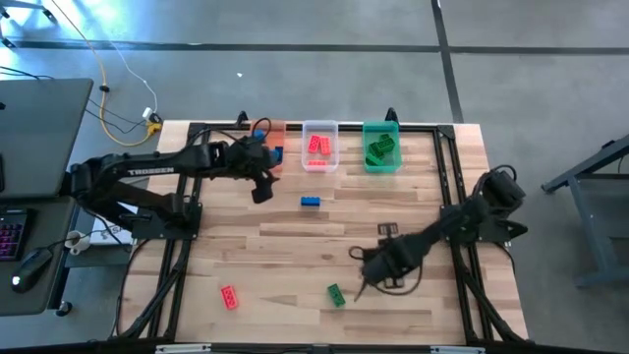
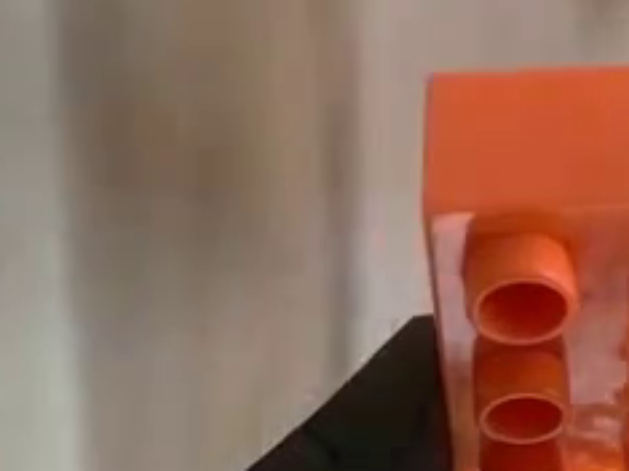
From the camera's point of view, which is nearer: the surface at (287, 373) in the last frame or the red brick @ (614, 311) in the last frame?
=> red brick @ (614, 311) in the last frame
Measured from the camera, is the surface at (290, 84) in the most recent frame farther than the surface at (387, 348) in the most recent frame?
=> Yes.
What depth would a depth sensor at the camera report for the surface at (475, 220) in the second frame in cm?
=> 6.8
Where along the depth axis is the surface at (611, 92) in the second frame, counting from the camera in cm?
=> 7.3
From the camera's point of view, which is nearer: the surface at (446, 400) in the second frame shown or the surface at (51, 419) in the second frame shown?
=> surface at (446, 400) in the second frame shown
